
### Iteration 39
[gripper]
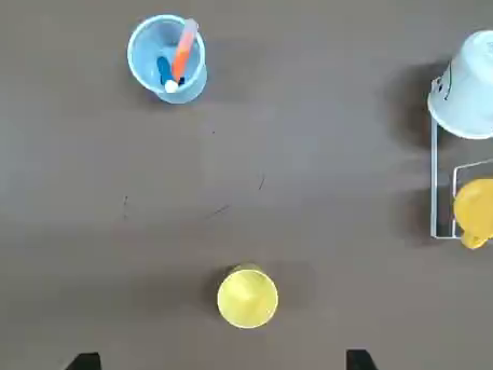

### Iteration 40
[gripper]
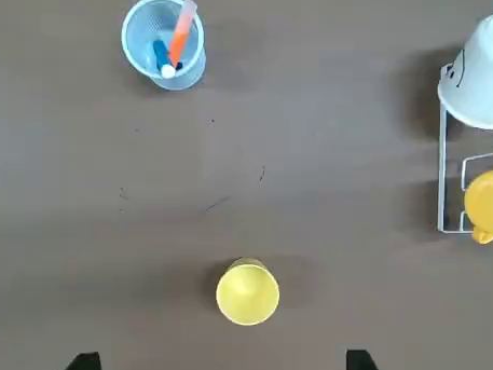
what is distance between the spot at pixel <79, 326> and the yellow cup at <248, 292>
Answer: Roughly 25.7 centimeters in a straight line.
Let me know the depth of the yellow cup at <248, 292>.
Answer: Around 52.8 centimeters.
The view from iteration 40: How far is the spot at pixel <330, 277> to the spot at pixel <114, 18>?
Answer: My estimate is 45.6 centimeters.
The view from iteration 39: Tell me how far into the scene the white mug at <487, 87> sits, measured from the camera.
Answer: That's 44.0 centimeters.
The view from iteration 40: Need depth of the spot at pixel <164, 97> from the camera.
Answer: Looks like 56.5 centimeters.
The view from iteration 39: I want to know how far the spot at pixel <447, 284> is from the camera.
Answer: It's about 59.9 centimeters away.
